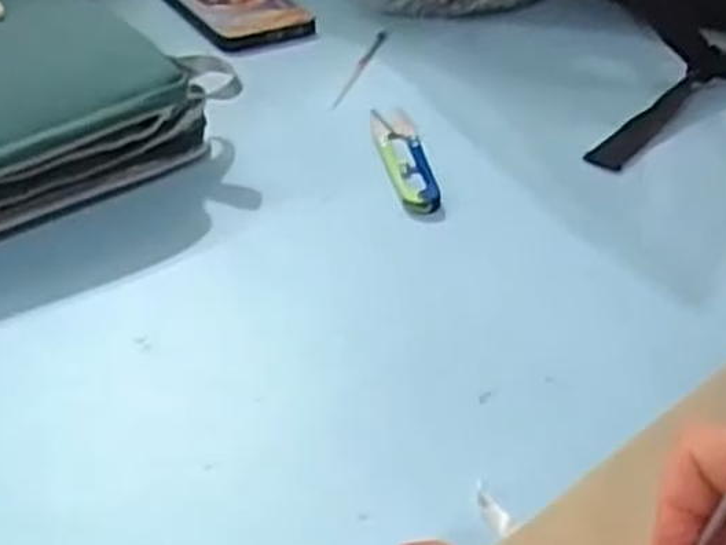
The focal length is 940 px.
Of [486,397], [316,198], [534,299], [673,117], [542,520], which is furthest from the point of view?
[673,117]

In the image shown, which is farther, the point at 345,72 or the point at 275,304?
the point at 345,72

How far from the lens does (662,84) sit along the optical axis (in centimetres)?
63.7

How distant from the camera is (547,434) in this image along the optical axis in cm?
39.6

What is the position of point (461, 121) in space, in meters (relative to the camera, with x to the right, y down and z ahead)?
(0.063, -0.096, 0.598)

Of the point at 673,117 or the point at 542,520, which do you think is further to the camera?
the point at 673,117

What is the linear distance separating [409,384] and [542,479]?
7.4 centimetres

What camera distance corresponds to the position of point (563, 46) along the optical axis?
676 mm

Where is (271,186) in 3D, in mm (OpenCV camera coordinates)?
(-52, -49, 531)

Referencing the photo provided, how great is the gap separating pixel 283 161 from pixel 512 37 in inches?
9.20

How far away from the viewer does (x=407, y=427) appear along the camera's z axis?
398 mm

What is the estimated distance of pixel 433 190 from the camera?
1.737 ft

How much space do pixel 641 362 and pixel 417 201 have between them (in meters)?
0.16

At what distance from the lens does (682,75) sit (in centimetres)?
65.0

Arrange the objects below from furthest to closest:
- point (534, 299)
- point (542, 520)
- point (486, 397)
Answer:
point (534, 299) → point (486, 397) → point (542, 520)

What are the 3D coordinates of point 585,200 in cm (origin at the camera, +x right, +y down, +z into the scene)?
(12.8, -4.2, 53.5)

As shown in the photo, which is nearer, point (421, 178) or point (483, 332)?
point (483, 332)

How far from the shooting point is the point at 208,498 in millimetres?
368

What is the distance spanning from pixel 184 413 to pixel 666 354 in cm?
21.9

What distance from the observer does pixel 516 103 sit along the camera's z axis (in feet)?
2.03

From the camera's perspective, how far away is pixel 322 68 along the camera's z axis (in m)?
0.64

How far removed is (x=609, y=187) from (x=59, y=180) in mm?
307

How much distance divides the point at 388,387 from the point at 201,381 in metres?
0.08
